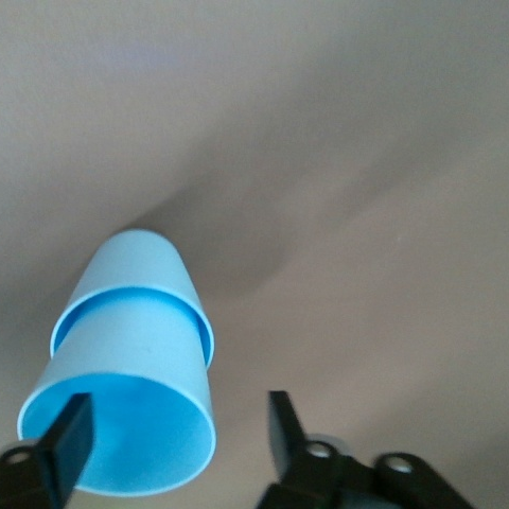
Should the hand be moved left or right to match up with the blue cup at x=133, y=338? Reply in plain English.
For alignment with the blue cup at x=133, y=338, the direction of travel is left.

